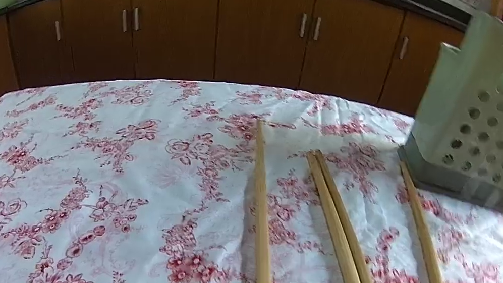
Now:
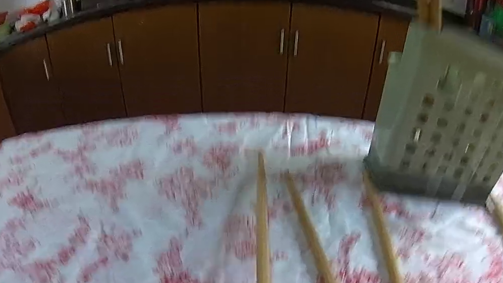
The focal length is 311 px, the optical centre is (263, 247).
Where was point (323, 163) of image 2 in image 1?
[357, 148]
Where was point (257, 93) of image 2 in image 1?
[271, 74]
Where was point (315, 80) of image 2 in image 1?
[333, 68]
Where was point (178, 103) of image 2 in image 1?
[190, 76]
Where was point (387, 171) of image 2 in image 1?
[426, 165]
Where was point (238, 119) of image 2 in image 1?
[263, 90]
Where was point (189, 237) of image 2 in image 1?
[206, 212]
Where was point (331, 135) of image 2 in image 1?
[363, 120]
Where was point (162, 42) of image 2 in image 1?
[180, 13]
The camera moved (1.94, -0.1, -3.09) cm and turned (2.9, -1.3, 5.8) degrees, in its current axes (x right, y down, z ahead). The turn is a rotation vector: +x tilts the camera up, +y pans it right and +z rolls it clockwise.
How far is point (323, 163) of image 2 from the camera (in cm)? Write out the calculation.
Match in image 1: (357, 148)
Lens distortion: too large to triangulate
Depth by eye ≈ 26.9 cm
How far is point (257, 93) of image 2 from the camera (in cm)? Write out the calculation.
Match in image 1: (271, 74)
Lens distortion: too large to triangulate
Depth by eye ≈ 126.4 cm
